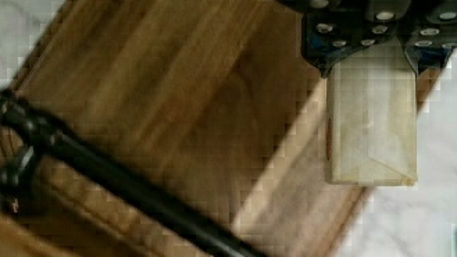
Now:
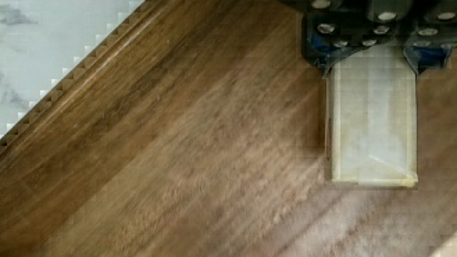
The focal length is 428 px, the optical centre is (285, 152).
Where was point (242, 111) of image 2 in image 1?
out of view
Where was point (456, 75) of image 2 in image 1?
out of view
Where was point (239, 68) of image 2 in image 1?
out of view
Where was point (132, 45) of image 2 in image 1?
out of view
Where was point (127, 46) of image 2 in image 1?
out of view
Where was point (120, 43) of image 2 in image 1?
out of view
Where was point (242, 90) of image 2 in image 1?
out of view
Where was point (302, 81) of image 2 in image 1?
out of view
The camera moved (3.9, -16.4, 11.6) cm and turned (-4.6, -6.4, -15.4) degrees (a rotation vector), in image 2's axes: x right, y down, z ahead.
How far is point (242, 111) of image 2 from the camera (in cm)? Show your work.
Match in image 1: out of view, so can't triangulate
Estimated depth ≈ 26.1 cm
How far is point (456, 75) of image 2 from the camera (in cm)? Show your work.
Match in image 1: out of view, so can't triangulate
Estimated depth ≈ 25.6 cm
